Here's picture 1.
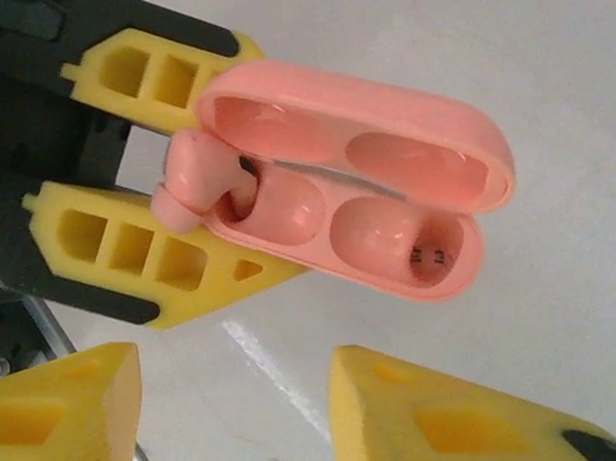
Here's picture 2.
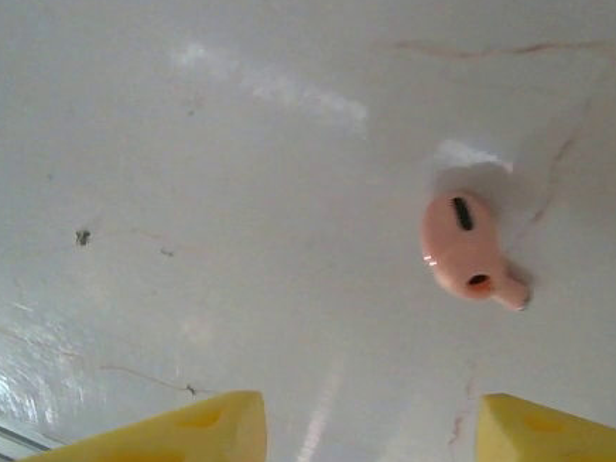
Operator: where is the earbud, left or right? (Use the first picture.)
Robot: Left
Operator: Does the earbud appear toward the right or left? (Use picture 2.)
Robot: Right
